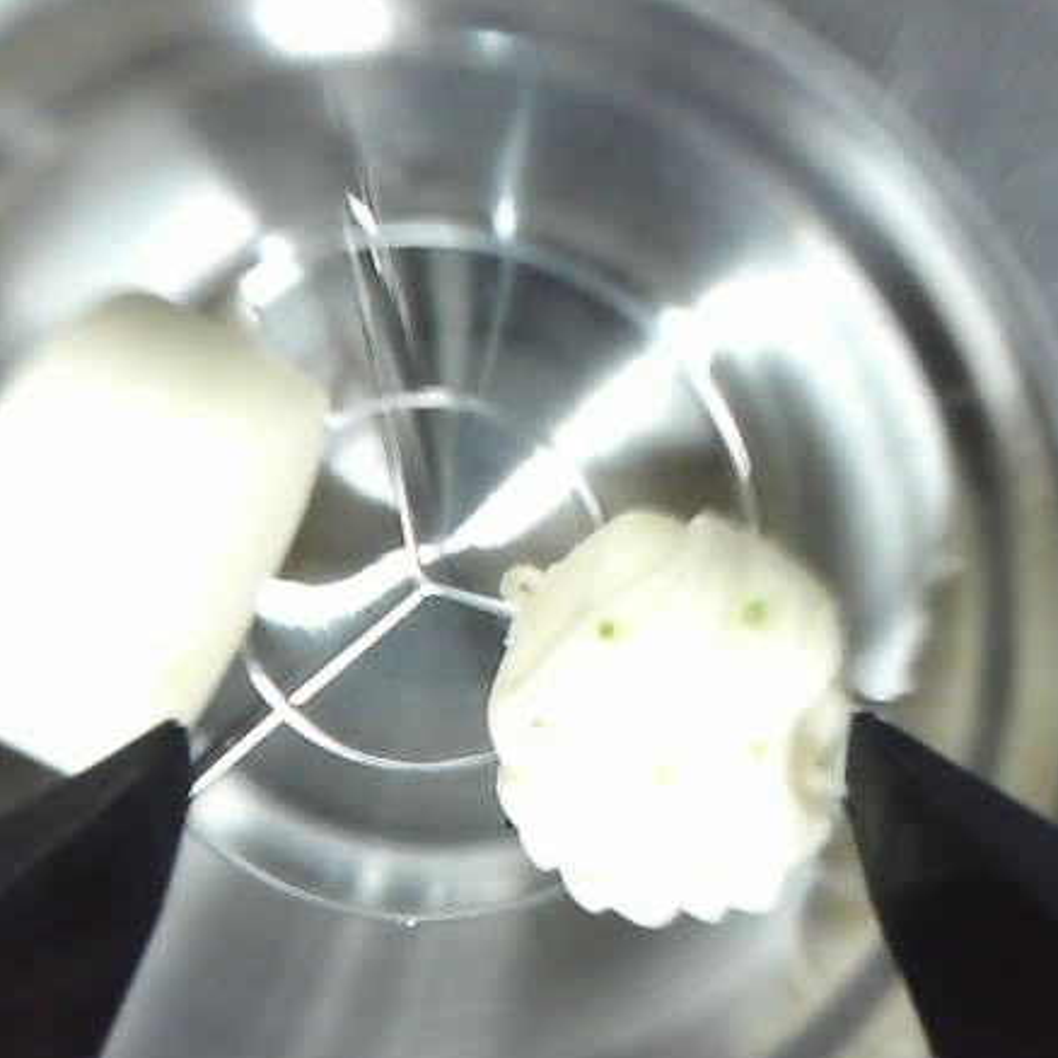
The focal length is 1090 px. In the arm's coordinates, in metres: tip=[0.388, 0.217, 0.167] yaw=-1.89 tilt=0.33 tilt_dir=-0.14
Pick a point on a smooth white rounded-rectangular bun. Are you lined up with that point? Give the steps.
Smooth white rounded-rectangular bun: pixel (107, 532)
Where the gripper would land: (532, 709)
Error right in the image ≈ -0.048 m
Error up in the image ≈ 0.024 m
Image right, in the arm's axes = (cos(yaw), sin(yaw)) = (cos(-1.89), sin(-1.89)) = (-0.314, -0.949)
Image up, in the arm's axes = (-sin(yaw), cos(yaw)) = (0.949, -0.314)
Move = error right × image right + error up × image up = -0.048 × (-0.314, -0.949) + 0.024 × (0.949, -0.314) = (0.038, 0.038) m
New position = tip + move = (0.388, 0.217) + (0.038, 0.038) = (0.426, 0.255) m
Distance to move = √(0.038² + 0.038²) = 0.054 m
Lined up (within 0.02 m)? 0.054 ≥ 0.02, so no
